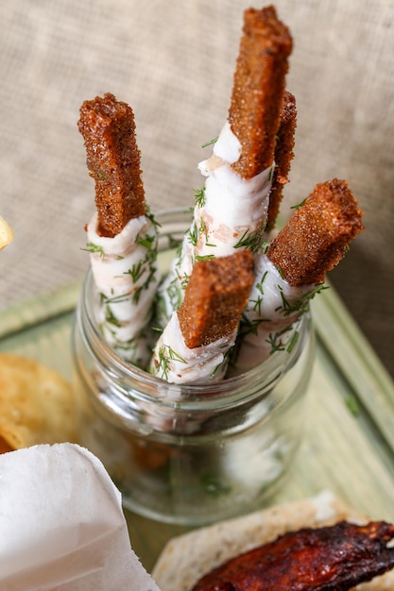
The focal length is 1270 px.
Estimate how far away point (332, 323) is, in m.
0.501
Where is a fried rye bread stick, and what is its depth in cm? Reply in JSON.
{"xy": [236, 160], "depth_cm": 32.7}
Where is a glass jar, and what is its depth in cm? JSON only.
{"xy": [187, 421], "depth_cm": 39.4}
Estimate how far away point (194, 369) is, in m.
0.360
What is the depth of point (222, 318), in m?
0.328
